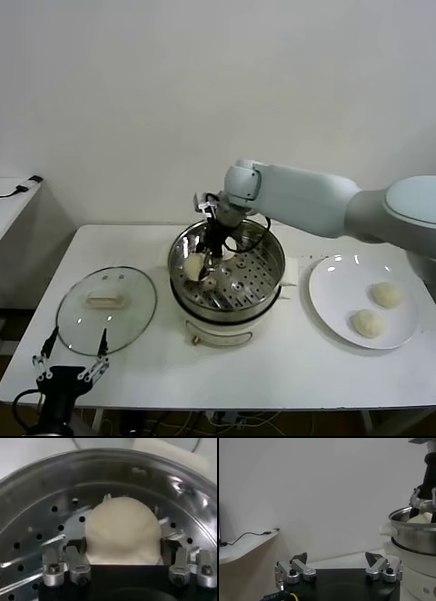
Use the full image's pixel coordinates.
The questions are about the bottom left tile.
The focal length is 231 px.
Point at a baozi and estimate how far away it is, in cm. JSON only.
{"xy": [122, 529], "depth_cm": 22.6}
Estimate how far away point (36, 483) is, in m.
0.253
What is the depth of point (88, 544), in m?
0.228
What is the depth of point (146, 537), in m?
0.223
